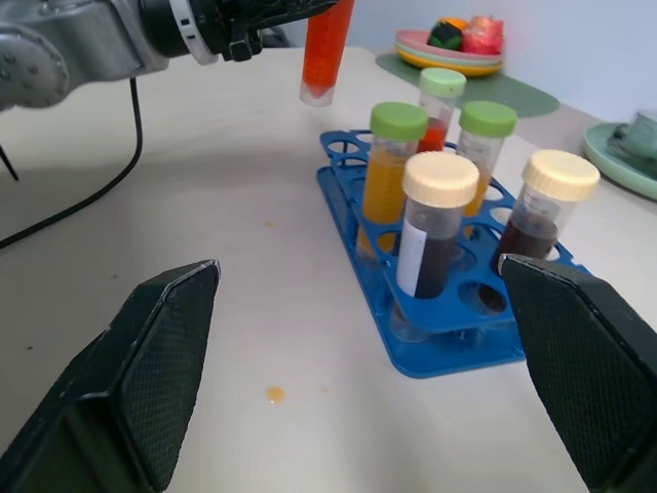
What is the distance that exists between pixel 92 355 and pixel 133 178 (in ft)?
1.165

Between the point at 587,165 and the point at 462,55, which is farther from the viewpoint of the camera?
the point at 462,55

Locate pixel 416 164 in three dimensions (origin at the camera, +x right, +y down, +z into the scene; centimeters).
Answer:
(4.2, -3.7, 19.0)

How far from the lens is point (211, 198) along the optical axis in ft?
1.185

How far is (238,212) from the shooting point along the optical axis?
1.146ft

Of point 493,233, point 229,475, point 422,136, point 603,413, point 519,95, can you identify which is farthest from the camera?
point 519,95

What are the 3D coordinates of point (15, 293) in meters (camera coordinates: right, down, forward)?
(-0.203, 0.032, 0.262)

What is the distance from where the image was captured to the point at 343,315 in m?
0.269

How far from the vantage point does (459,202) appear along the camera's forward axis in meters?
0.181

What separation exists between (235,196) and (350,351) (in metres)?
0.188

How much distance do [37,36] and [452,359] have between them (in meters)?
0.313

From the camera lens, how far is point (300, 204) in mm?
365

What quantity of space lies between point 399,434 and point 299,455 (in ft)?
0.172

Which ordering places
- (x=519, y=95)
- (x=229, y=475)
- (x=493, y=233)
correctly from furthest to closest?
(x=519, y=95)
(x=493, y=233)
(x=229, y=475)

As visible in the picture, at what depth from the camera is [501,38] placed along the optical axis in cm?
71.9

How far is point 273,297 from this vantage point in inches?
10.90

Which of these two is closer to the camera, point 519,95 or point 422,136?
point 422,136

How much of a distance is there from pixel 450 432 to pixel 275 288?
0.462 ft

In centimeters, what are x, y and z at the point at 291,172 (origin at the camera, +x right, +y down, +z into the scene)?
(-3.5, -7.2, 40.8)

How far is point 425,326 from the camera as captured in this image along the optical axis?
0.688ft

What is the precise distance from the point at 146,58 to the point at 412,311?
0.767 ft

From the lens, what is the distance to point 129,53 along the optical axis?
10.32 inches
